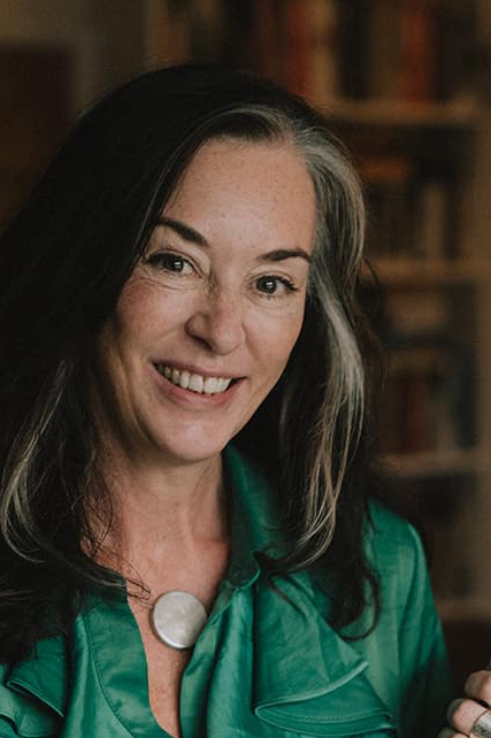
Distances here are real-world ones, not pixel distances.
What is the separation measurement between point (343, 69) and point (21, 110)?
3.18ft

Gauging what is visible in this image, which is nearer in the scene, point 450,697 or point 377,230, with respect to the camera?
point 450,697

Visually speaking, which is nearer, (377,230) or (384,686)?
(384,686)

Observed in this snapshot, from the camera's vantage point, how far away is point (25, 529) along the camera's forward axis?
142cm

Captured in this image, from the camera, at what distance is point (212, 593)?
1.54 metres

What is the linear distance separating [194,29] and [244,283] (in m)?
4.07

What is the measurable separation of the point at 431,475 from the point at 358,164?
14.9 ft

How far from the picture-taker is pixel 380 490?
5.57 ft

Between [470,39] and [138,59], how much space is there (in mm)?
1236

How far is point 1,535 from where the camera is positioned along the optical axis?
1409 mm

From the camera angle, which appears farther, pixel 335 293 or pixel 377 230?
pixel 377 230

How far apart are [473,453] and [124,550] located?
466 centimetres

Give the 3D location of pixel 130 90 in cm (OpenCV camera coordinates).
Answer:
(-9, -21, 146)

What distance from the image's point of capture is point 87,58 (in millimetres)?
5542

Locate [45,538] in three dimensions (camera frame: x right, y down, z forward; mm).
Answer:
(-147, 124, 1423)

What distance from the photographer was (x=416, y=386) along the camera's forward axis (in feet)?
19.7

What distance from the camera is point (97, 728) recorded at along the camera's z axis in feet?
4.52

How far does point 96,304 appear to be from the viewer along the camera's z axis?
1.43 m

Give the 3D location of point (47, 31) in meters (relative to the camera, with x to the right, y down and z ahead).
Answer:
(-0.55, -0.94, 5.49)

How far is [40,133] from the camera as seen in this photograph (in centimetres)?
549

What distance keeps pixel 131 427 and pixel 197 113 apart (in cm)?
24
